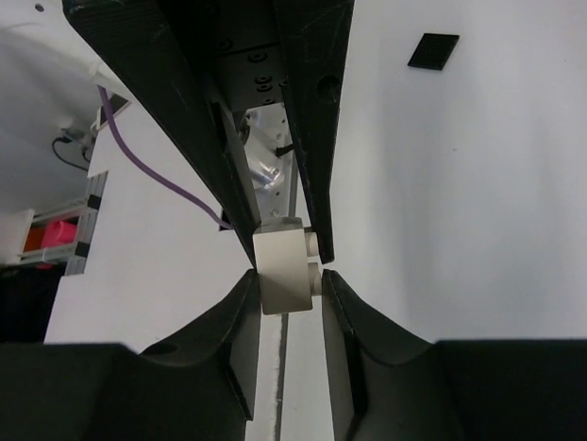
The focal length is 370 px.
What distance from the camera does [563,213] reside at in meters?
0.332

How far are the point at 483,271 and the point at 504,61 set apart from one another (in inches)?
9.39

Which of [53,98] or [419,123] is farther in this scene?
[53,98]

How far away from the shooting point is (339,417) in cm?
9.5

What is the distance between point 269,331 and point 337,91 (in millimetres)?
395

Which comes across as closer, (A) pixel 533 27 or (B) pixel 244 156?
(B) pixel 244 156

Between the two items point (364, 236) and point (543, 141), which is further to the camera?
point (364, 236)

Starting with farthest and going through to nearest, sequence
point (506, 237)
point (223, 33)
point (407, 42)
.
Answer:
point (407, 42)
point (506, 237)
point (223, 33)

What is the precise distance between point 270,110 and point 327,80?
480 millimetres

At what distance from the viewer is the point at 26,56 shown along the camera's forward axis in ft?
3.075

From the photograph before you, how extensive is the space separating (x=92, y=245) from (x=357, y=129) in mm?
604

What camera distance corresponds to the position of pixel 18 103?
3.551ft

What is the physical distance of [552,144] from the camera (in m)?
0.356

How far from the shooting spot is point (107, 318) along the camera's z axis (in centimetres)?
67.1

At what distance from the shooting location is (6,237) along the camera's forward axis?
0.897 metres

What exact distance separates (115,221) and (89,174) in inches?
8.91

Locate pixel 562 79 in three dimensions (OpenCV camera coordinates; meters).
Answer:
(0.272, -0.142, 0.368)

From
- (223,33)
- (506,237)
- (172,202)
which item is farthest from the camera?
(172,202)

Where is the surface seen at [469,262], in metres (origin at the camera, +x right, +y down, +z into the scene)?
(0.175, 0.042, 0.364)

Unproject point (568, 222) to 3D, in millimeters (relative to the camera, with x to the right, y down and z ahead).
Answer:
(248, 2, 328)

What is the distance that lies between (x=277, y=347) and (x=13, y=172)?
4.580 ft

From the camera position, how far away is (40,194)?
1490mm

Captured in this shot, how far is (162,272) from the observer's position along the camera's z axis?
0.622 m
